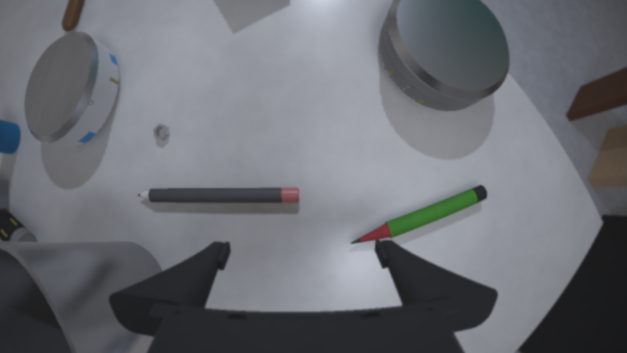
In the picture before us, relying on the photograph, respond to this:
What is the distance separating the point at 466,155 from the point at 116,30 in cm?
28.1

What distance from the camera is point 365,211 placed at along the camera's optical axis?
0.18 meters

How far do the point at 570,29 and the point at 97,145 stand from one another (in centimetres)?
210.9

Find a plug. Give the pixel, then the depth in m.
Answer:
(74, 9), 0.171 m

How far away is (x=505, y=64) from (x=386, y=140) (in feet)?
0.30

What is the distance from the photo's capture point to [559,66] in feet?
3.63

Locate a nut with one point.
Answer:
[158, 131]

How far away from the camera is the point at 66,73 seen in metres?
0.14

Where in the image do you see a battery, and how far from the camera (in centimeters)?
(10, 227), 15.1 centimeters

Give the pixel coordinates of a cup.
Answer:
(69, 294)

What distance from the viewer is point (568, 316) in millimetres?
877

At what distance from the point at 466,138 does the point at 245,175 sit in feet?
0.48

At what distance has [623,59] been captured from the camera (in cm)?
112.5

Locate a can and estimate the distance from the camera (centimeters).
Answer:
(443, 48), 14.6 centimeters

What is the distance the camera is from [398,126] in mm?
179

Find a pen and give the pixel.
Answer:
(223, 195)

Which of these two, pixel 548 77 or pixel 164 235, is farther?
pixel 548 77

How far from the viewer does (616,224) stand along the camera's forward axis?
3.050 ft

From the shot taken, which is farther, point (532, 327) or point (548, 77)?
point (548, 77)

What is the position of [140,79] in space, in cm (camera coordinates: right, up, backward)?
(-12.4, 7.0, -17.9)

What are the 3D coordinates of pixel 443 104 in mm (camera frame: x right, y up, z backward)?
(79, 43, -163)

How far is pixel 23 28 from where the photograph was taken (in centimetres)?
18.3
